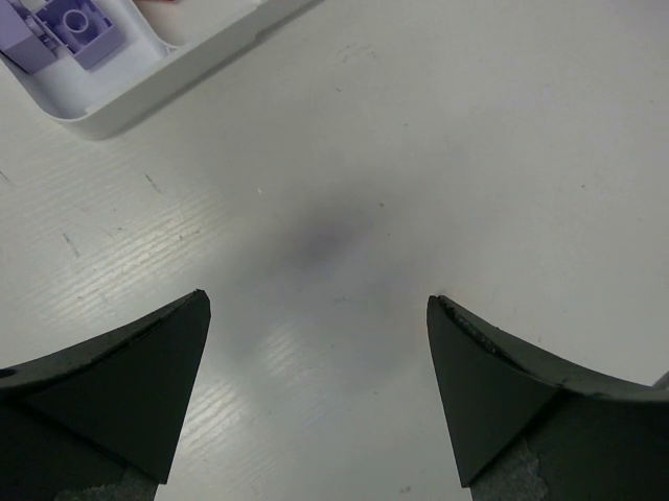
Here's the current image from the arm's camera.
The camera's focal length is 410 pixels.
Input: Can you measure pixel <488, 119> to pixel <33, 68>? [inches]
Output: Around 12.5 inches.
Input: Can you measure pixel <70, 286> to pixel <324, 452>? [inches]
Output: Around 8.3 inches.
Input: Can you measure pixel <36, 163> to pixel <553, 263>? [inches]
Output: Around 15.4 inches.
